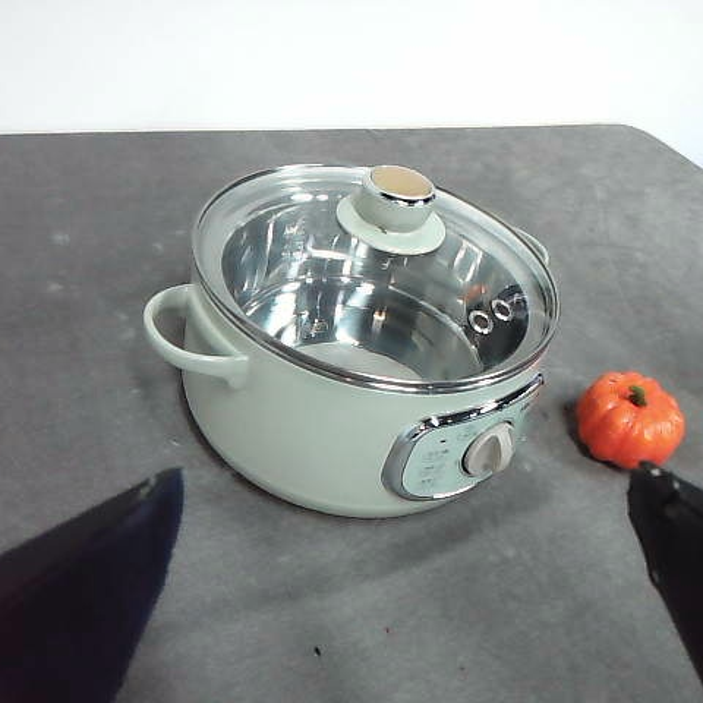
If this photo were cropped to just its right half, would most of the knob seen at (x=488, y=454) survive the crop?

yes

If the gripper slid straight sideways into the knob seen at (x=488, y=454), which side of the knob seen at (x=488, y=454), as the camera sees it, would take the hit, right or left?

left

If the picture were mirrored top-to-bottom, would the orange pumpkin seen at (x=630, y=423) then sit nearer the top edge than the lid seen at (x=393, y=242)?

yes

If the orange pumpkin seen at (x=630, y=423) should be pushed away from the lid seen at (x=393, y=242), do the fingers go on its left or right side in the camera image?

left

